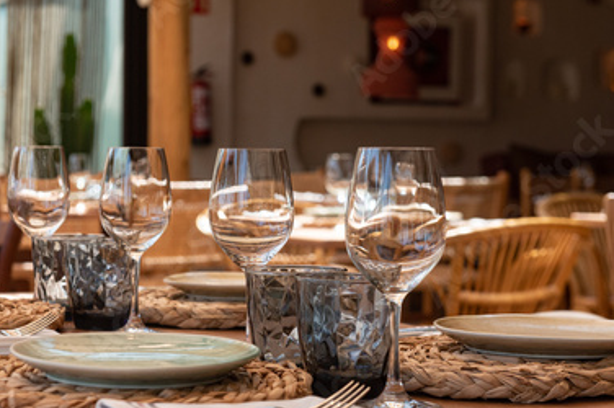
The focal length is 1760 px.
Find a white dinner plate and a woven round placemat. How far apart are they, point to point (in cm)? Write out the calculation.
White dinner plate: pixel (134, 358), depth ≈ 156.9 cm
Woven round placemat: pixel (75, 403), depth ≈ 142.1 cm
Gap across the image ≈ 5.1 cm
Depth gap = 156.9 − 142.1 = 14.8 cm
Distance = √(gap across the image² + depth gap²) = √(5.1² + 14.8²) = 15.7 cm
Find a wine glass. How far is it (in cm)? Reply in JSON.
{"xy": [397, 243], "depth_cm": 151.3}
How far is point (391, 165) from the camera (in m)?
1.506
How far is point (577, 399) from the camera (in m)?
1.608
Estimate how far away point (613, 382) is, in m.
1.613
